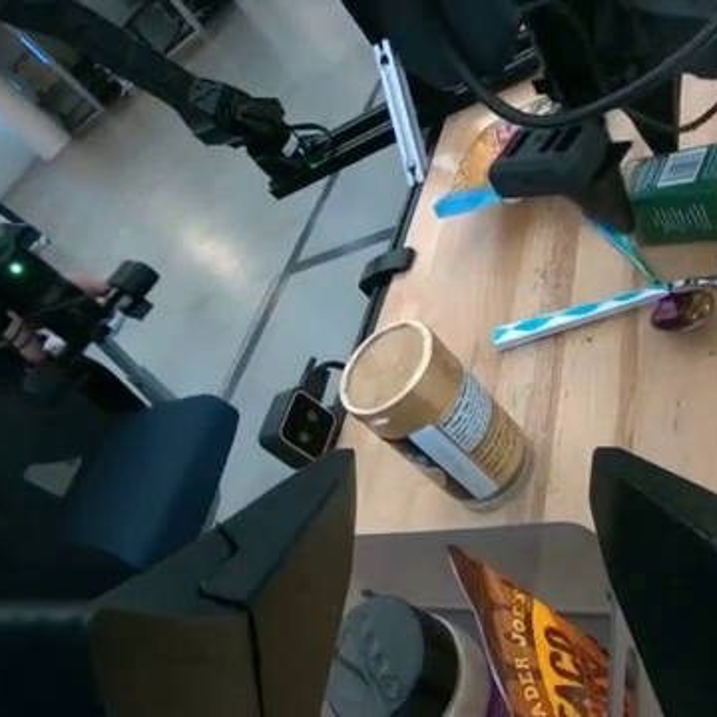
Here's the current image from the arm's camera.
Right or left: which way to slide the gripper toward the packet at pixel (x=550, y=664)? Right.
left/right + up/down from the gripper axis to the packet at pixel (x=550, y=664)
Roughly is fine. Right by 4 centimetres; down by 11 centimetres.
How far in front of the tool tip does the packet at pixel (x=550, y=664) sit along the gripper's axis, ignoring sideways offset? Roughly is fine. 6 centimetres.
